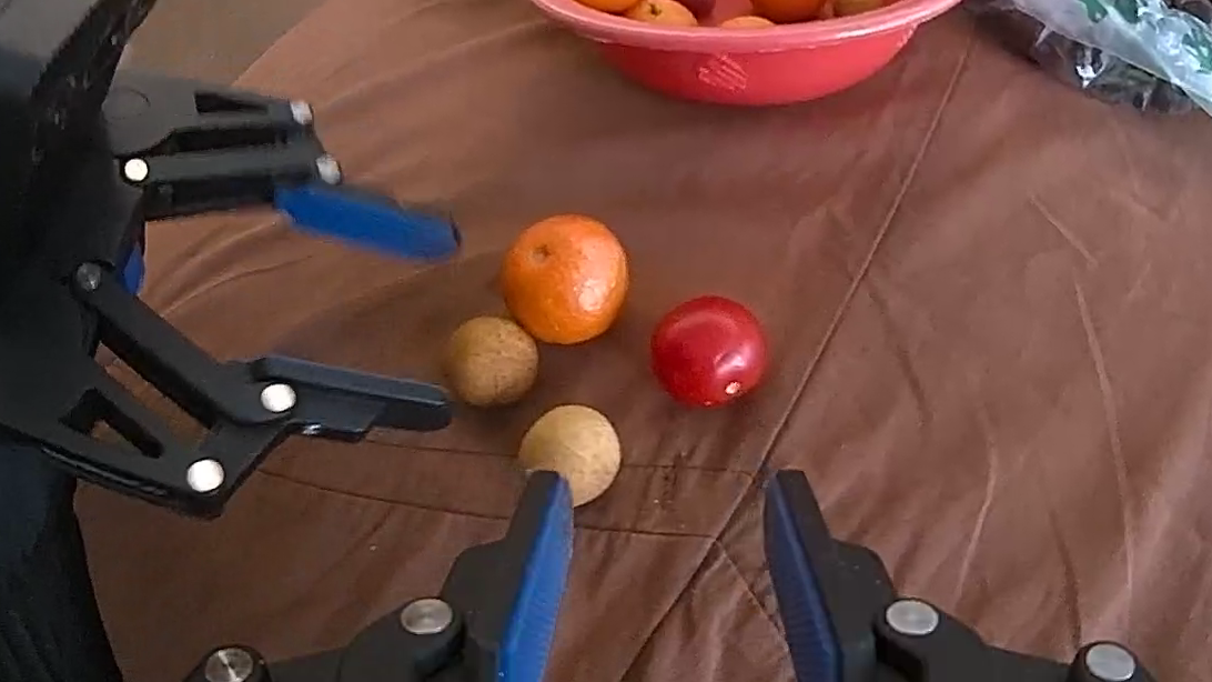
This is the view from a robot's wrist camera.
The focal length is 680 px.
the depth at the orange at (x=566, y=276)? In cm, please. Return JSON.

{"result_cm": 18.9}

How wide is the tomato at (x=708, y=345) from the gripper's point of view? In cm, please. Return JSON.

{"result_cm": 3.1}

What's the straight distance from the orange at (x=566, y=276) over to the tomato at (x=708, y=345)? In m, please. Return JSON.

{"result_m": 0.045}

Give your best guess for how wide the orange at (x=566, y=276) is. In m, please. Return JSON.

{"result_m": 0.038}

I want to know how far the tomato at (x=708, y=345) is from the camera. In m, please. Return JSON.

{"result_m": 0.178}

